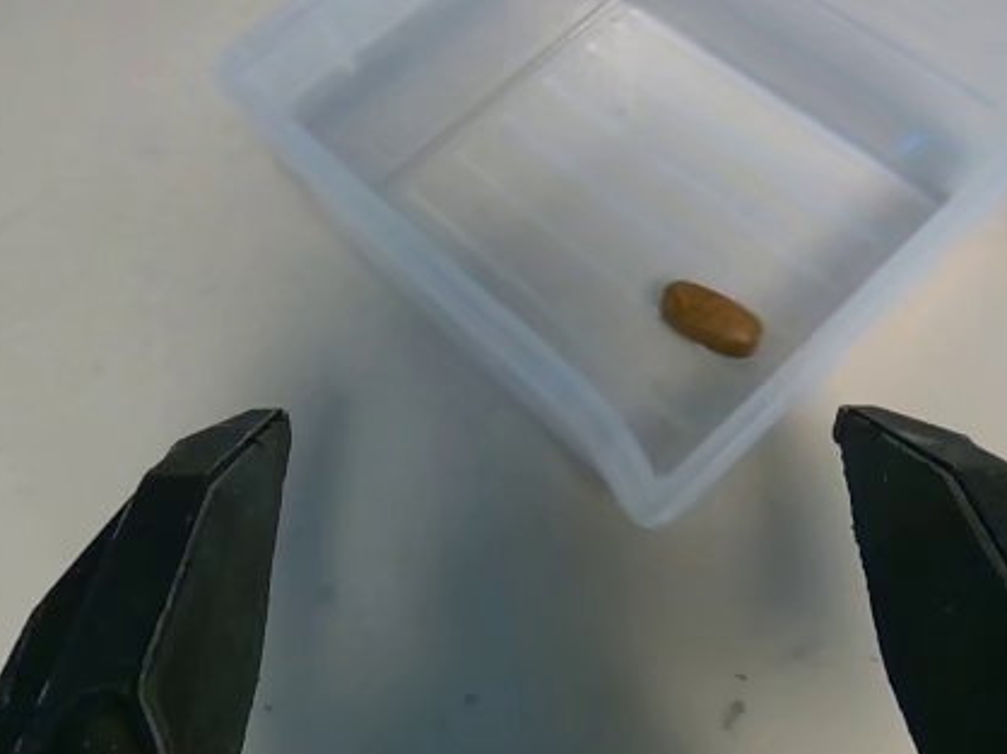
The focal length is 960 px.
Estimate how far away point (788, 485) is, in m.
0.166
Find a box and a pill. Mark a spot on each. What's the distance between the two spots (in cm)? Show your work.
Box: pixel (456, 75), depth ~ 21.8 cm
Pill: pixel (714, 321), depth ~ 17.3 cm
Gap in the image plane ~ 7.7 cm
Depth gap = 21.8 - 17.3 = 4.5 cm
Total distance = sqrt(gap in the image plane**2 + depth gap**2) = sqrt(7.7**2 + 4.5**2) = 8.9 cm
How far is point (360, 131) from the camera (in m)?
0.216
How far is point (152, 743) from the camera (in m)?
0.076
